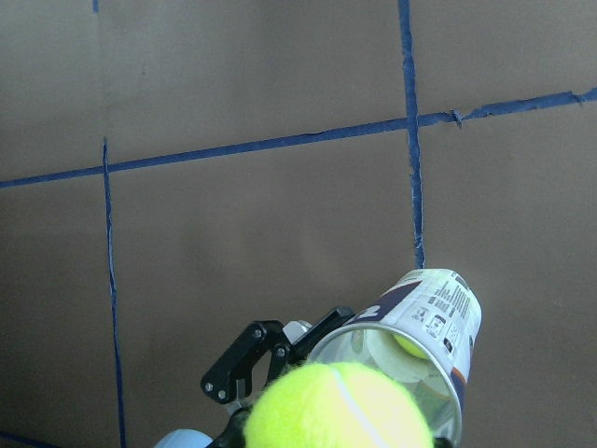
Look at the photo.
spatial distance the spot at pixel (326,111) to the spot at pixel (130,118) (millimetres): 269
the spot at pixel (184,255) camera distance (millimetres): 515
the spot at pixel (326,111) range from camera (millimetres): 429
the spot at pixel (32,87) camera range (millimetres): 628
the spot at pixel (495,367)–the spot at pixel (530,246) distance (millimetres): 107
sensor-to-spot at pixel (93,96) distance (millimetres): 572
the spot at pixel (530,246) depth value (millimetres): 356
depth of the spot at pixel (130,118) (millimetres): 545
